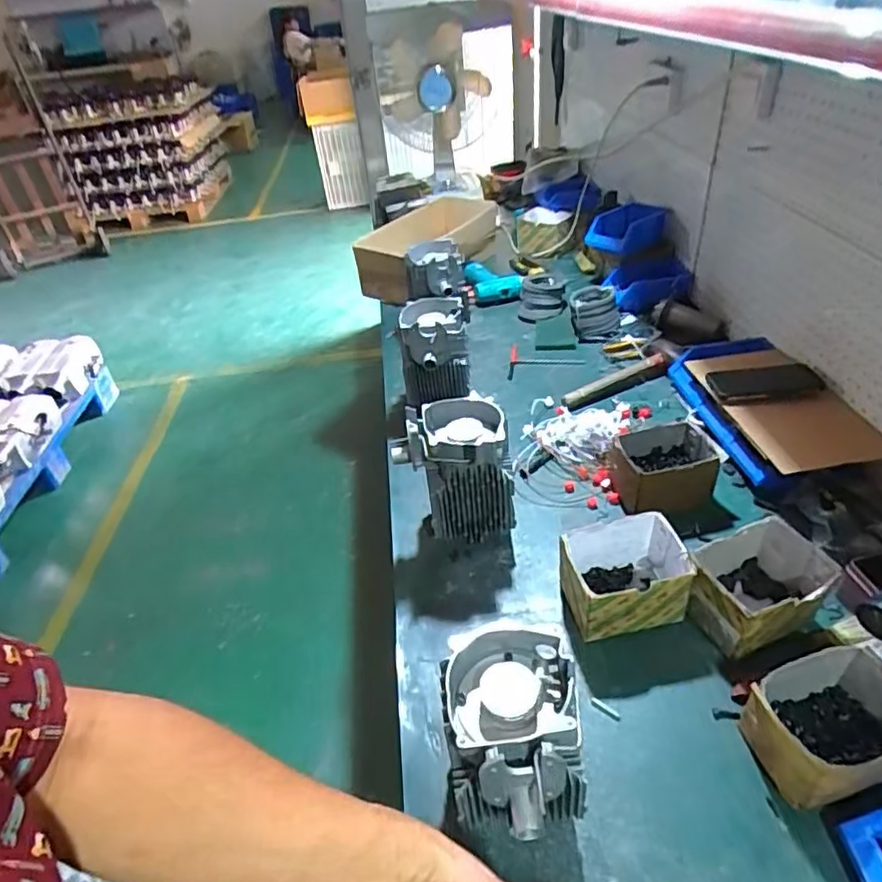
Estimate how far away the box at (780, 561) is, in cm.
76.9
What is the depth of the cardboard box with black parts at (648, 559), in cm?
80.3
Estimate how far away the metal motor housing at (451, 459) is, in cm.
90.3
